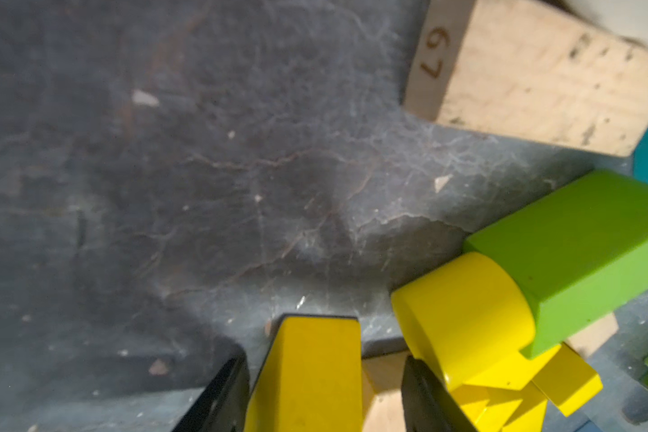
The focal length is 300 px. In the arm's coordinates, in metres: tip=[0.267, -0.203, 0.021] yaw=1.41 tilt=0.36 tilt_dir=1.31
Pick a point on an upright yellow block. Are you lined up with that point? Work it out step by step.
Upright yellow block: pixel (305, 389)
Spot straight below the gripper: (321, 377)
Offset right in the picture ≈ -0.006 m
Offset up in the picture ≈ 0.005 m, after correcting for the viewing angle (in raw pixels, the point is below the landing spot)
Picture right, in the arm's axes = (cos(yaw), sin(yaw)) = (cos(1.41), sin(1.41)) = (0.160, 0.987)
Picture up, in the arm's axes = (-sin(yaw), cos(yaw)) = (-0.987, 0.160)
Move = offset right × picture right + offset up × picture up = -0.006 × (0.160, 0.987) + 0.005 × (-0.987, 0.160) = (-0.006, -0.005) m
Goal = tip + move = (0.267, -0.203) + (-0.006, -0.005) = (0.261, -0.208) m
Distance to move = √((-0.006)² + (-0.005)²) = 0.008 m
Lined up (within 0.02 m)? 0.008 < 0.02, so yes
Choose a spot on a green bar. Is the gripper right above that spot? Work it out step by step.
Green bar: pixel (587, 248)
Spot straight below the gripper: (321, 377)
Offset right in the picture ≈ 0.077 m
Offset up in the picture ≈ 0.038 m
Picture right, in the arm's axes = (cos(yaw), sin(yaw)) = (cos(1.41), sin(1.41)) = (0.160, 0.987)
Picture up, in the arm's axes = (-sin(yaw), cos(yaw)) = (-0.987, 0.160)
Move = offset right × picture right + offset up × picture up = 0.077 × (0.160, 0.987) + 0.038 × (-0.987, 0.160) = (-0.025, 0.082) m
Goal = tip + move = (0.267, -0.203) + (-0.025, 0.082) = (0.242, -0.121) m
Distance to move = √((-0.025)² + 0.082²) = 0.086 m
Lined up (within 0.02 m)? 0.086 ≥ 0.02, so no
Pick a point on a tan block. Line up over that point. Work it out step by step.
Tan block: pixel (531, 75)
Spot straight below the gripper: (321, 377)
Offset right in the picture ≈ 0.045 m
Offset up in the picture ≈ 0.082 m
Picture right, in the arm's axes = (cos(yaw), sin(yaw)) = (cos(1.41), sin(1.41)) = (0.160, 0.987)
Picture up, in the arm's axes = (-sin(yaw), cos(yaw)) = (-0.987, 0.160)
Move = offset right × picture right + offset up × picture up = 0.045 × (0.160, 0.987) + 0.082 × (-0.987, 0.160) = (-0.074, 0.058) m
Goal = tip + move = (0.267, -0.203) + (-0.074, 0.058) = (0.193, -0.145) m
Distance to move = √((-0.074)² + 0.058²) = 0.094 m
Lined up already (within 0.02 m)? 0.094 ≥ 0.02, so no
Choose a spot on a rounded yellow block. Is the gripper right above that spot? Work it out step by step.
Rounded yellow block: pixel (460, 319)
Spot straight below the gripper: (321, 377)
Offset right in the picture ≈ 0.039 m
Offset up in the picture ≈ 0.022 m
Picture right, in the arm's axes = (cos(yaw), sin(yaw)) = (cos(1.41), sin(1.41)) = (0.160, 0.987)
Picture up, in the arm's axes = (-sin(yaw), cos(yaw)) = (-0.987, 0.160)
Move = offset right × picture right + offset up × picture up = 0.039 × (0.160, 0.987) + 0.022 × (-0.987, 0.160) = (-0.015, 0.042) m
Goal = tip + move = (0.267, -0.203) + (-0.015, 0.042) = (0.252, -0.161) m
Distance to move = √((-0.015)² + 0.042²) = 0.045 m
Lined up (within 0.02 m)? 0.045 ≥ 0.02, so no
